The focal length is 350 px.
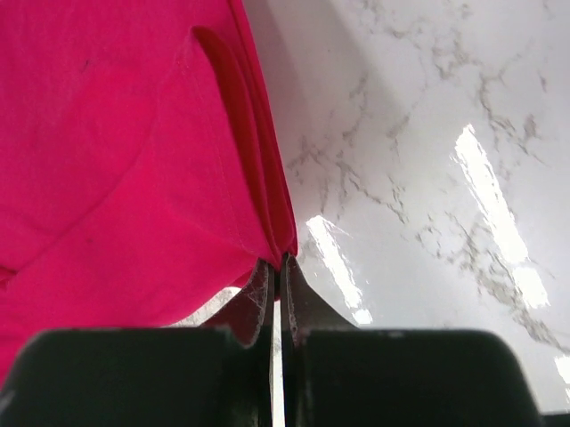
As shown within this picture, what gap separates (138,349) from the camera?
1.28 inches

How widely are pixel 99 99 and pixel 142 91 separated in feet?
0.13

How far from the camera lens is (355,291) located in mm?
244

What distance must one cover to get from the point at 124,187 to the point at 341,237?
0.18 m

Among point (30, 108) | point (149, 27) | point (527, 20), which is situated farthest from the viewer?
point (30, 108)

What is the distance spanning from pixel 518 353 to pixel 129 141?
1.008 ft

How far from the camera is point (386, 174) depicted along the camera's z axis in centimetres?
21.5

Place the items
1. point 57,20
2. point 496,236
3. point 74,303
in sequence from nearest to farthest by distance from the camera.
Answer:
point 496,236 < point 57,20 < point 74,303

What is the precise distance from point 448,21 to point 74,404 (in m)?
0.22

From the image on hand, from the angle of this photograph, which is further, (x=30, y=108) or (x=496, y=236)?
(x=30, y=108)

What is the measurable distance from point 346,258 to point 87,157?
22.5 cm

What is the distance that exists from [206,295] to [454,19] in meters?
0.25

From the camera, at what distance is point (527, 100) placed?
178mm

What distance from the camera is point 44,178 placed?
0.31 m

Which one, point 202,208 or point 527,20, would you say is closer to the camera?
point 527,20

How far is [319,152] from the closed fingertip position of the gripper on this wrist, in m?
0.10

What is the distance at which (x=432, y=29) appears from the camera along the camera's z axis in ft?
0.61

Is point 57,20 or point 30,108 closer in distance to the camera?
point 57,20

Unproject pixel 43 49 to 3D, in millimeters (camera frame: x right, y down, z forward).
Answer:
(-187, -129, 268)

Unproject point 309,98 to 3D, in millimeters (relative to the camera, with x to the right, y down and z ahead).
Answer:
(17, -74, 220)

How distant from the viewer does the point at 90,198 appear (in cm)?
30.0

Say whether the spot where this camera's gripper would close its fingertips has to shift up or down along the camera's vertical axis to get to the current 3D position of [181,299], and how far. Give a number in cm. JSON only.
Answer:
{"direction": "down", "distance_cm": 5.1}

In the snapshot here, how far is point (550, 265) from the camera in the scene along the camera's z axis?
195 mm

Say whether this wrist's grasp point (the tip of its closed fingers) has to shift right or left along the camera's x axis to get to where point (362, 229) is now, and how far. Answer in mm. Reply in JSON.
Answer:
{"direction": "right", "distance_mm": 54}

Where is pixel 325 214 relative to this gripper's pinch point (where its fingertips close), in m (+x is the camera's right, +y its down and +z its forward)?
(0.031, -0.020, 0.089)

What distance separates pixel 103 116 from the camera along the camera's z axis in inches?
10.59

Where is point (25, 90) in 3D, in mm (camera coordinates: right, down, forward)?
(-215, -103, 286)
